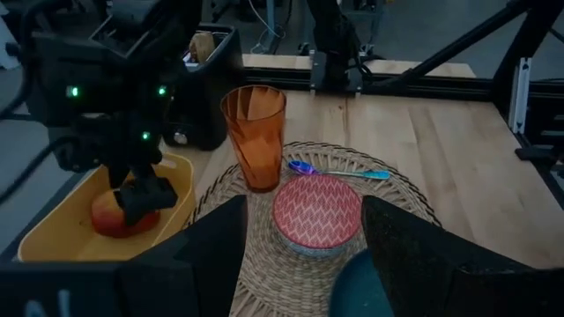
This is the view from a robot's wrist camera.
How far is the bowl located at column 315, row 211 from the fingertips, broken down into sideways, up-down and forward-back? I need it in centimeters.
3.2 to the right / 13.9 down / 24.0 forward
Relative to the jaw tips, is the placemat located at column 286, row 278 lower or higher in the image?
lower
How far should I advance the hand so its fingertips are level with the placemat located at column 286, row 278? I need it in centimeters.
20.4
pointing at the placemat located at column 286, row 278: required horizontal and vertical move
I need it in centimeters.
0.7 to the left / 21.9 down
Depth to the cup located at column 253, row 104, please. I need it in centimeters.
43.7
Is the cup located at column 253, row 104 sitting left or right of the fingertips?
left
